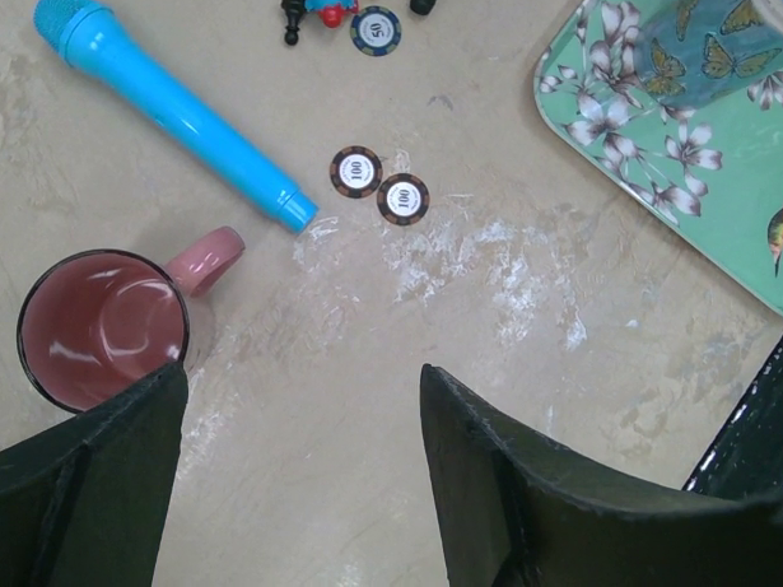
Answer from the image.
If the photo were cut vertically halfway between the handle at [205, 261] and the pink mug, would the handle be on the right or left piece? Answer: Right
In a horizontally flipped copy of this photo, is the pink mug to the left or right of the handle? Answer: Right
